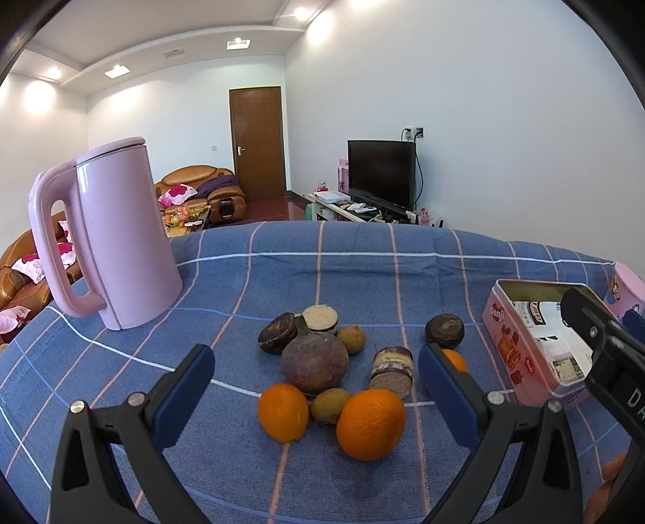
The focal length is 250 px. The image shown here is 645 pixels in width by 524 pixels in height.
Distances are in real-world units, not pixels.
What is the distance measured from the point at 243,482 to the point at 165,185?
3.911 m

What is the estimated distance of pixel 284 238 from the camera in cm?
30.9

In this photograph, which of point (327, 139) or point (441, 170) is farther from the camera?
point (327, 139)

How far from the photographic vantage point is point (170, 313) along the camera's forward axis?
0.856 ft

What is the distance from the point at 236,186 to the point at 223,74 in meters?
2.167

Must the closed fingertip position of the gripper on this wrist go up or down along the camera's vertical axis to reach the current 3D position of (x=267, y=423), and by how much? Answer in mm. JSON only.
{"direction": "down", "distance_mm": 55}

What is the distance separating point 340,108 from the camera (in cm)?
208.9

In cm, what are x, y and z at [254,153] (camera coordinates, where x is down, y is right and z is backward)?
(-205.4, -102.6, -371.8)

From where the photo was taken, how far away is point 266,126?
3.579 metres

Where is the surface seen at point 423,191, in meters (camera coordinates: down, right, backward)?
(-0.552, 0.711, -1.448)

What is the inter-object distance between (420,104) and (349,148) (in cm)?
74.7

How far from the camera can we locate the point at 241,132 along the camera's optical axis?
11.411 feet

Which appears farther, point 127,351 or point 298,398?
point 127,351

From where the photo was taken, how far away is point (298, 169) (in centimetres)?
355.5

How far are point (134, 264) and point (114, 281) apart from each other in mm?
32

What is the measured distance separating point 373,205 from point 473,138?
2.925 ft

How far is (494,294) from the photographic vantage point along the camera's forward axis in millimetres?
208

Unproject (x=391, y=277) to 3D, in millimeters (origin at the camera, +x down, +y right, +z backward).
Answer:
(3, 87, -272)

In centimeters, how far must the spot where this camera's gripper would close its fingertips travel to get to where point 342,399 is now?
5.0

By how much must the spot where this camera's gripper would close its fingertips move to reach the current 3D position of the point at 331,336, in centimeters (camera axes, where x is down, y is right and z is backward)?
(1.0, 1.2, -4.7)

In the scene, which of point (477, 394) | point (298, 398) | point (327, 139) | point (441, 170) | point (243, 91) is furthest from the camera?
point (243, 91)

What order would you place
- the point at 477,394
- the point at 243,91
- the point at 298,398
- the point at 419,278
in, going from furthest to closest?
1. the point at 243,91
2. the point at 419,278
3. the point at 298,398
4. the point at 477,394

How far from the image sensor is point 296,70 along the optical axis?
2.789 m

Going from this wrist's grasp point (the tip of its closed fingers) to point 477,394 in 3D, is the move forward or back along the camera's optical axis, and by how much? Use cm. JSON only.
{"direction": "back", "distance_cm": 6.8}

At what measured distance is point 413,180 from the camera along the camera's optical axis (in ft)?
4.461

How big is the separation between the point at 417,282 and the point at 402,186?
138.2 centimetres

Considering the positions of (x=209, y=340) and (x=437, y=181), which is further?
(x=437, y=181)
